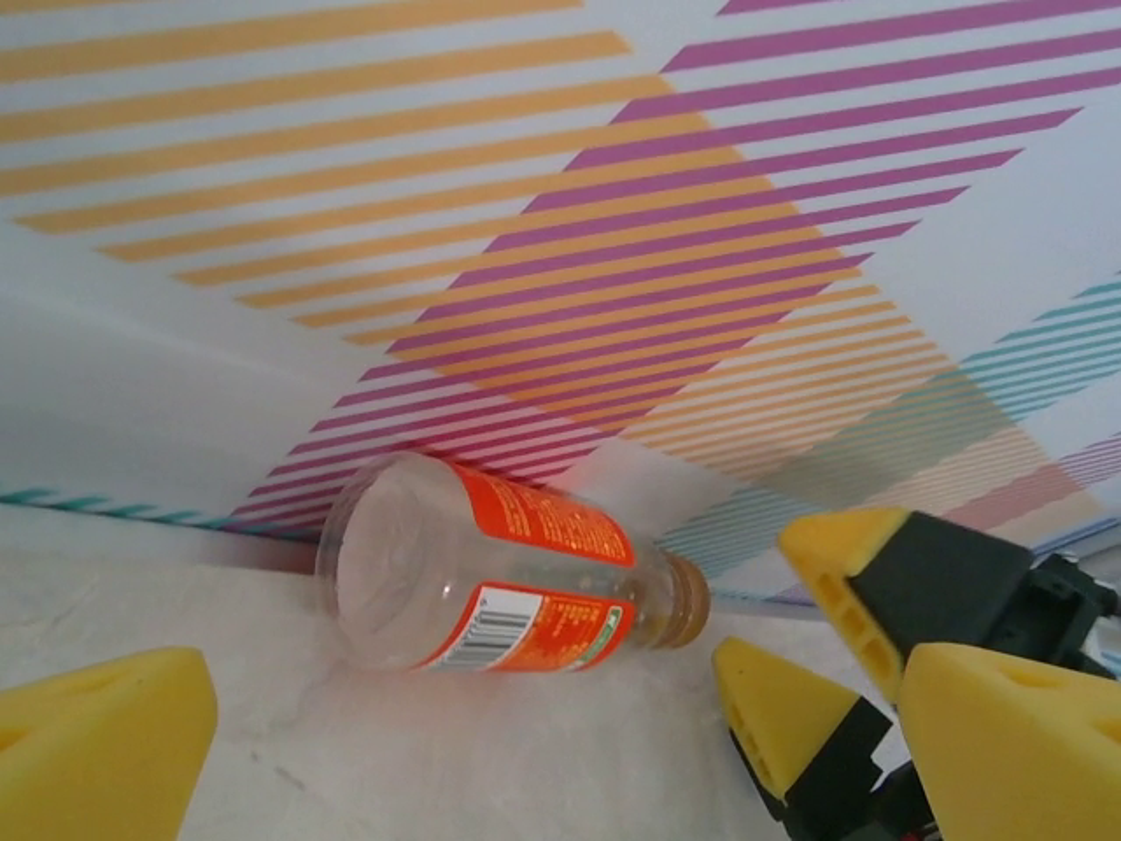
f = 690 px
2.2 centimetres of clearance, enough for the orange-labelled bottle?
no
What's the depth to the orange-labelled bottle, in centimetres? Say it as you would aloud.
eighteen centimetres
